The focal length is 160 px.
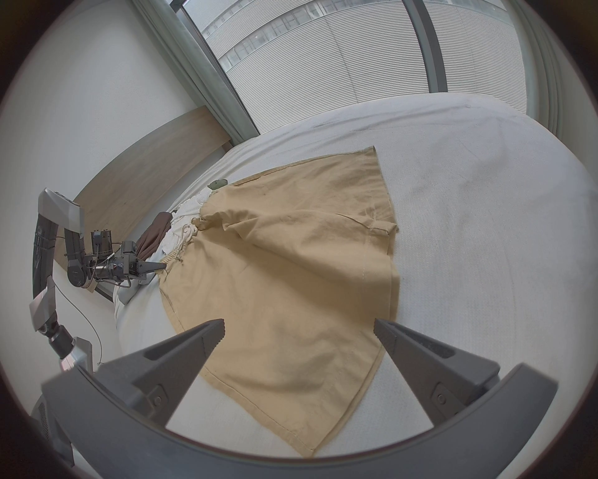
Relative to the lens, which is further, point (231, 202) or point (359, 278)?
point (231, 202)

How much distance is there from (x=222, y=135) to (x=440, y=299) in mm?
1606

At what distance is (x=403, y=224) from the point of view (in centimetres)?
15.5

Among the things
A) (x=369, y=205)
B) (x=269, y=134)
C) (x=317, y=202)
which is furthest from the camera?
(x=269, y=134)

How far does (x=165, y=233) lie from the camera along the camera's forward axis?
17.38 inches

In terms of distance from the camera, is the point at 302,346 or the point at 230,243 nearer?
the point at 302,346

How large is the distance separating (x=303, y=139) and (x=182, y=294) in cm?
56.9

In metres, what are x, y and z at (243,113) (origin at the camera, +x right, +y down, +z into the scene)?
(-0.432, -0.992, 1.031)

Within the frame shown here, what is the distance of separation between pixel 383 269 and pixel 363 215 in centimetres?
9.5

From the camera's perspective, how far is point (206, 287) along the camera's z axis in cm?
23.8

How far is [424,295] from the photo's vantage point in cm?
10.6

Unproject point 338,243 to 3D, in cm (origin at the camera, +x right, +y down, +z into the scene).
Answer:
(3.7, 0.3, 14.7)

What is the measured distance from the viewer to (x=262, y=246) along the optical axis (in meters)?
0.189

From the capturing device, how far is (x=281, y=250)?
159 mm

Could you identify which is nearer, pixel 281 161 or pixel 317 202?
pixel 317 202

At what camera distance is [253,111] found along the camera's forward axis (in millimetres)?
1077

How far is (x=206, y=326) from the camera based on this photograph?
75 millimetres

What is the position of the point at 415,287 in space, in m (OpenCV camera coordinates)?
(0.097, 0.039, 0.114)

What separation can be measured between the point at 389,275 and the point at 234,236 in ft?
0.849

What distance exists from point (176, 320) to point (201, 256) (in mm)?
135

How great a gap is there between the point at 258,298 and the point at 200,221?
0.296 meters

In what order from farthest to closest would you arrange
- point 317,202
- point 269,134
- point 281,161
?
point 269,134
point 281,161
point 317,202

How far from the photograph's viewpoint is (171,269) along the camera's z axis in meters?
0.335
